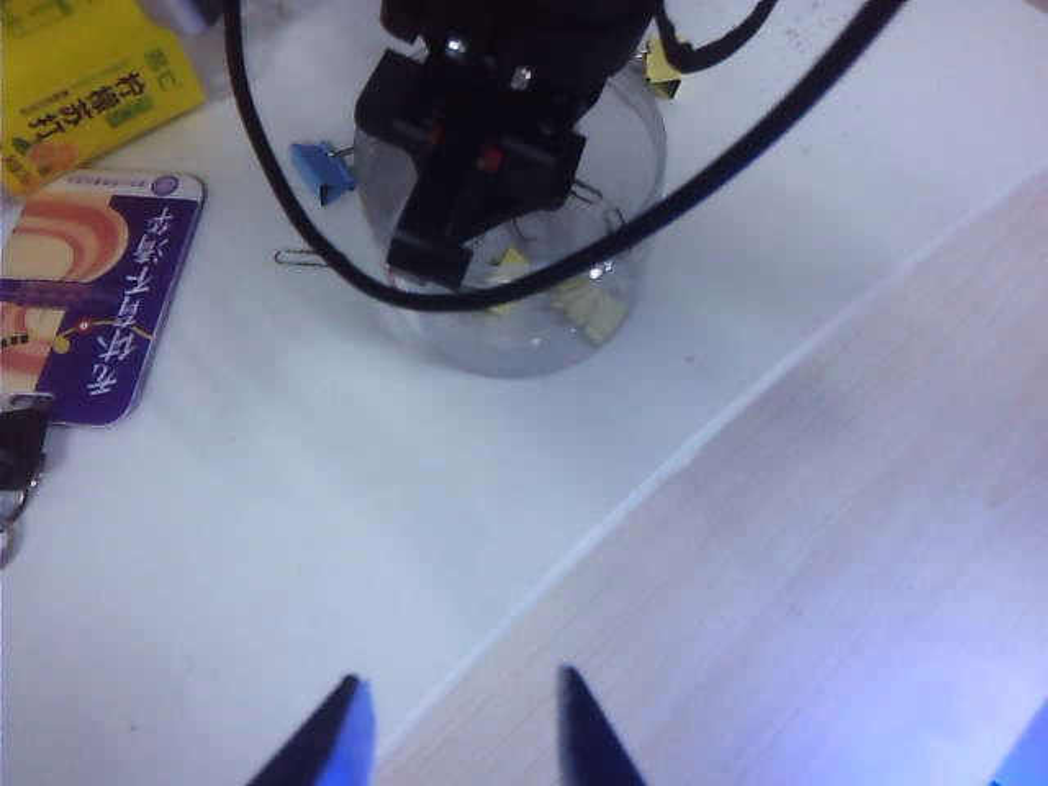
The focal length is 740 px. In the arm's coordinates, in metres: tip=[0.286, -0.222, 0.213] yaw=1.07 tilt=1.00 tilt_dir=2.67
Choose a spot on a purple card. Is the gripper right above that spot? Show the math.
Purple card: pixel (99, 295)
Going straight down, the gripper lands at: (528, 761)
Gap right in the picture ≈ -0.162 m
Gap up in the picture ≈ 0.151 m
Picture right, in the arm's axes = (cos(yaw), sin(yaw)) = (cos(1.07), sin(1.07)) = (0.480, 0.877)
Picture up, in the arm's axes = (-sin(yaw), cos(yaw)) = (-0.877, 0.480)
Move = gap right × picture right + gap up × picture up = -0.162 × (0.480, 0.877) + 0.151 × (-0.877, 0.480) = (-0.210, -0.070) m
New position = tip + move = (0.286, -0.222) + (-0.210, -0.070) = (0.076, -0.292) m
Length of the move = √((-0.210)² + (-0.070)²) = 0.221 m
Lined up (within 0.02 m)? 0.221 ≥ 0.02, so no
